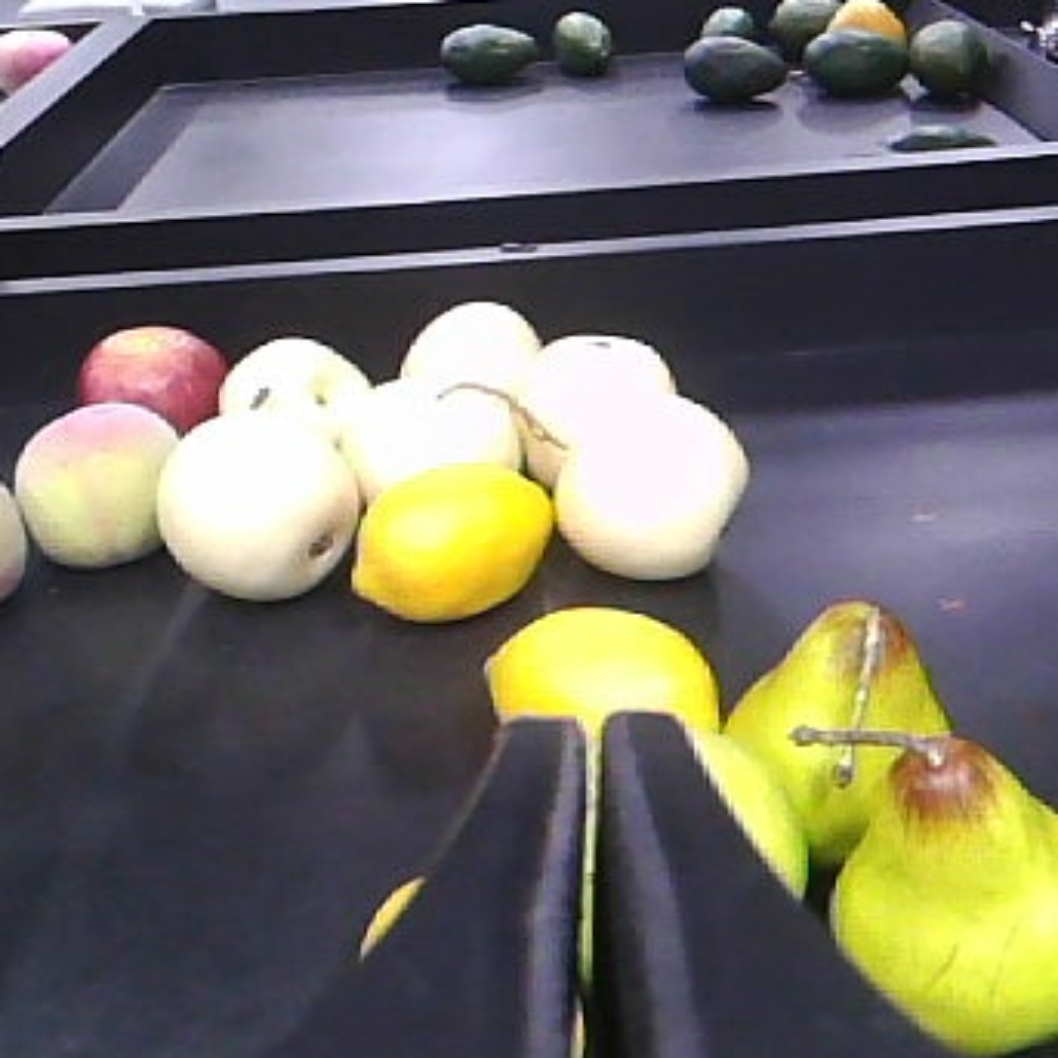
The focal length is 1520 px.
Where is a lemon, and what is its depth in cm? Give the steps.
Pixel: (451, 538)
Opposite edges: (359, 542), (547, 542)
Apparent span = 547 - 359 = 188 px
Physical span ≈ 8.1 cm
Depth = focal length * physical span / apparent span = 1520 * 8.1 / 188 = 65.5 cm
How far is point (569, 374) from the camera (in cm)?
73.3
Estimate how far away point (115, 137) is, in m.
1.45
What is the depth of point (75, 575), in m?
0.72
